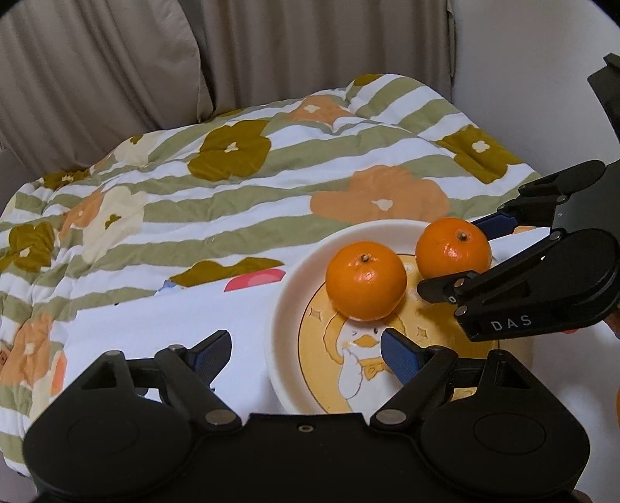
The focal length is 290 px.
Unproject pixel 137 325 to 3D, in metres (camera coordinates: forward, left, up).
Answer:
(0.253, 0.170, -0.057)

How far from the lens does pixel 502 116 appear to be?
2.501ft

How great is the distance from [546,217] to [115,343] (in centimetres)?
37.7

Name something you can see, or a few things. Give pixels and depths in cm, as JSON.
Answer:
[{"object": "white printed cloth", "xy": [155, 321], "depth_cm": 25.4}]

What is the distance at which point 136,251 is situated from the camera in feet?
1.94

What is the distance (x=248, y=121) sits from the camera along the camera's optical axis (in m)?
0.76

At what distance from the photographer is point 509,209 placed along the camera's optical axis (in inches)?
6.38

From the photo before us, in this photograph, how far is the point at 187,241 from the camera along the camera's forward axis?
0.59m

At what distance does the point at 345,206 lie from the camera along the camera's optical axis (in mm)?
559

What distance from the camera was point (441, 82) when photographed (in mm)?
968

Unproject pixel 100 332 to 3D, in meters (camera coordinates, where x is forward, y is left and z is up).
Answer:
(0.252, 0.223, -0.070)

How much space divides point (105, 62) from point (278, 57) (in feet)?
2.29

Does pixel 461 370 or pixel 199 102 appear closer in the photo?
pixel 461 370

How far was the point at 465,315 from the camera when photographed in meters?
0.12

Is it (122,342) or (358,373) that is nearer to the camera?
(358,373)

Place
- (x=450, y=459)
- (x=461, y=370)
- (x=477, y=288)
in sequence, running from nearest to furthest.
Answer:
(x=450, y=459) → (x=461, y=370) → (x=477, y=288)

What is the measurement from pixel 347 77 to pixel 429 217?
0.84m

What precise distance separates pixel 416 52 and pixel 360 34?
261 millimetres
